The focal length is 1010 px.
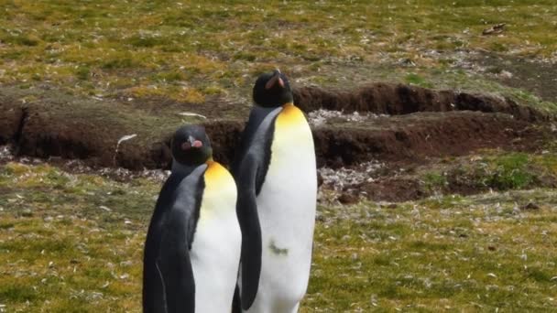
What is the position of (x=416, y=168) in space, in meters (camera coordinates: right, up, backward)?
(3.06, -0.27, -22.52)

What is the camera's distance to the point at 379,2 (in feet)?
145

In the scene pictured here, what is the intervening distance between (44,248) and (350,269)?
15.1ft

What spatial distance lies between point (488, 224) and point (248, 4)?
86.0 feet

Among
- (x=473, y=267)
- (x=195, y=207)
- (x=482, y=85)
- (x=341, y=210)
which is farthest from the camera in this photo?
(x=482, y=85)

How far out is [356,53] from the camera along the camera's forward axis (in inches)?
1275

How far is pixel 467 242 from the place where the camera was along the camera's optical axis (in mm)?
16562

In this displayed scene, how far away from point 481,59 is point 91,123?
1456 centimetres

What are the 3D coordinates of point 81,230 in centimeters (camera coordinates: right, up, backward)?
(-317, -119, -1633)

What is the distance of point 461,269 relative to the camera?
14977 millimetres

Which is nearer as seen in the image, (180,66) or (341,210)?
(341,210)

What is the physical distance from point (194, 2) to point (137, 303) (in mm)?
30641

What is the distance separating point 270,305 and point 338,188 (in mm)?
12261

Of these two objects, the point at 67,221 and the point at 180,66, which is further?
the point at 180,66

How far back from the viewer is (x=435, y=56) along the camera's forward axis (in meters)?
33.0

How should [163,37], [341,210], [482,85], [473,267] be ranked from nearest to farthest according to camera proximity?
[473,267], [341,210], [482,85], [163,37]

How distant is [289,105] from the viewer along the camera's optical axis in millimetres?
9570

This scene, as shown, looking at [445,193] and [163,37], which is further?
[163,37]

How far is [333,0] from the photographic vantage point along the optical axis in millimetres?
44188

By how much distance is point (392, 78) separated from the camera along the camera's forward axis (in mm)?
28438

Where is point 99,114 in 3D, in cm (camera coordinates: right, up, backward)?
(-424, 99, -2400)

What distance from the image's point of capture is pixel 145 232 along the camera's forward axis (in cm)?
1648

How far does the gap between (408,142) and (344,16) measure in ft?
55.1
